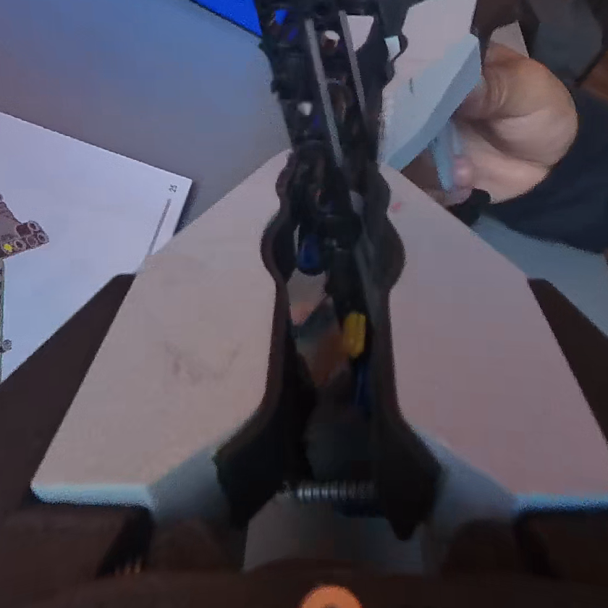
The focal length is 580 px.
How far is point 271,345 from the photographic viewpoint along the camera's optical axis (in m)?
0.083

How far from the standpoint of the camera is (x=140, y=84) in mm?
267

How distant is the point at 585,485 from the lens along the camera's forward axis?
67 millimetres

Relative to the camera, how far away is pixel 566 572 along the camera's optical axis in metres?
0.060

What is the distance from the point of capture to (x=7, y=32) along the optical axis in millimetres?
252

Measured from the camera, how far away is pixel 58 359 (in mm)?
84

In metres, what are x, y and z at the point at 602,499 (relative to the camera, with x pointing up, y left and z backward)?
(-0.021, -0.033, -0.066)

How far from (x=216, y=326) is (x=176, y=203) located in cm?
15.7

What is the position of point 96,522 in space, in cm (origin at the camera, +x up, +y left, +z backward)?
(-2.2, 2.1, -6.7)

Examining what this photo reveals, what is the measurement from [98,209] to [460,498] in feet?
0.602

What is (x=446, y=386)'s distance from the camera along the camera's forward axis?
0.254 ft

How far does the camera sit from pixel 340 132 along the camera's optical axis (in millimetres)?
119

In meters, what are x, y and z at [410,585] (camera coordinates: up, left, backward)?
(-0.024, -0.010, -0.056)

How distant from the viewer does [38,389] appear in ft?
0.264
